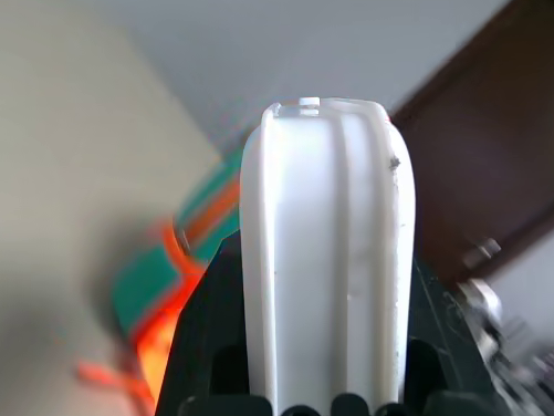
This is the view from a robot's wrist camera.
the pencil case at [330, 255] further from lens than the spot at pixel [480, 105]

Nope.

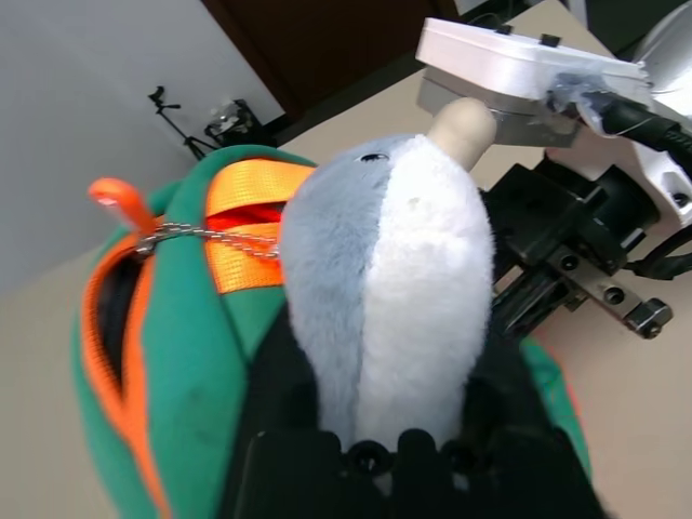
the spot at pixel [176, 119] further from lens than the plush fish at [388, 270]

Yep.

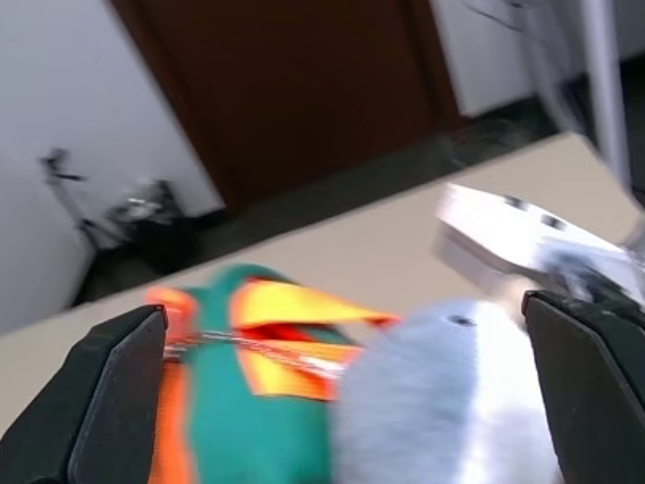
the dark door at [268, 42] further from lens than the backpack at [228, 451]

Yep.

